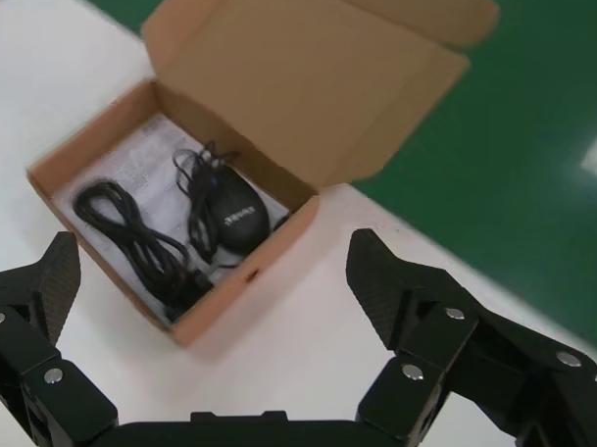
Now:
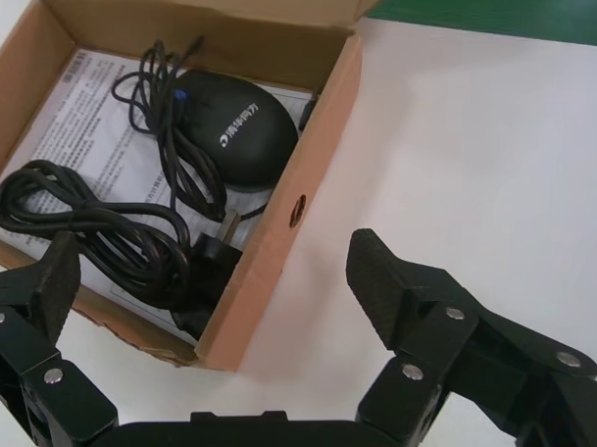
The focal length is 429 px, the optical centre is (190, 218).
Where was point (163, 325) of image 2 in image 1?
[152, 310]
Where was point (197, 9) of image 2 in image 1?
[242, 139]
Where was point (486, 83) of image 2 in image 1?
hidden
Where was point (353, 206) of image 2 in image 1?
[283, 286]
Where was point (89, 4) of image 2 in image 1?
[181, 101]
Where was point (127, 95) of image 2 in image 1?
[180, 162]
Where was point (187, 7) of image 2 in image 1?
[237, 135]
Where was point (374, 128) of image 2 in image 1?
[314, 245]
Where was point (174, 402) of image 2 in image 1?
[143, 355]
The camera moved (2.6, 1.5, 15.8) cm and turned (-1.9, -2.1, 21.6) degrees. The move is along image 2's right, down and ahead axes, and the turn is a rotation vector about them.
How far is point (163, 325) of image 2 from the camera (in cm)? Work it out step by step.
Same point in image 1: (152, 310)
Lens distortion: small
With the camera's turn undone = (152, 310) rotated by (1.9, 2.1, -21.6) degrees = (201, 300)
Shift in x = 201 - 163 = 38 px
Pixels from centre = 201 - 190 = 11 px
Depth = (focal length * move right - pixels from centre * move ahead) / shift = (429 * 2.6 - 11 * 15.8) / 38 = (1115.4 - 173.8) / 38 = 941.6 / 38 = 24.8 cm
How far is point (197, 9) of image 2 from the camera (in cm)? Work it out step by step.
Same point in image 1: (242, 139)
Lens distortion: small
With the camera's turn undone = (242, 139) rotated by (1.9, 2.1, -21.6) degrees = (222, 107)
Shift in y = 107 - 9 = 98 px
Pixels from centre = 107 - 218 = -111 px
Depth = (focal length * move down - pixels from centre * move ahead) / shift = (429 * 1.5 - (-111) * 15.8) / 98 = (643.5 - (-1753.8)) / 98 = 2397.3 / 98 = 24.5 cm
